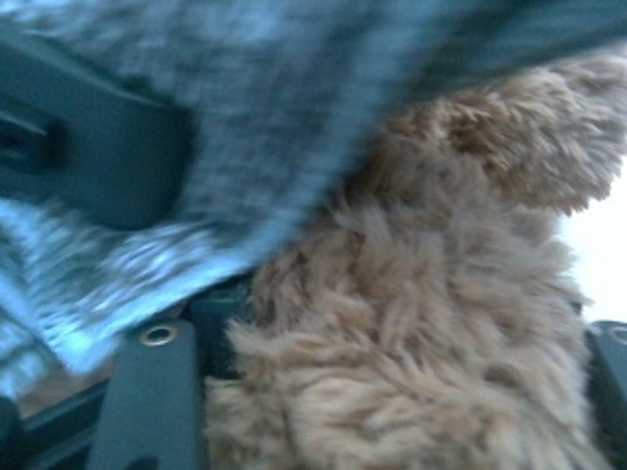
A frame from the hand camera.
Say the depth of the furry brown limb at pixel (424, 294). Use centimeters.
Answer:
About 6.8 centimeters
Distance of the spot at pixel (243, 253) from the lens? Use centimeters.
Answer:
About 7.7 centimeters
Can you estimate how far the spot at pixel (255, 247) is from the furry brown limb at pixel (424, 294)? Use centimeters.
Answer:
About 3.0 centimeters
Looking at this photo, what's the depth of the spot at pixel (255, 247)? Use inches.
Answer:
About 3.0 inches
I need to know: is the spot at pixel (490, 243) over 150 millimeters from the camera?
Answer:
No
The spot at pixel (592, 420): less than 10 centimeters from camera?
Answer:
Yes
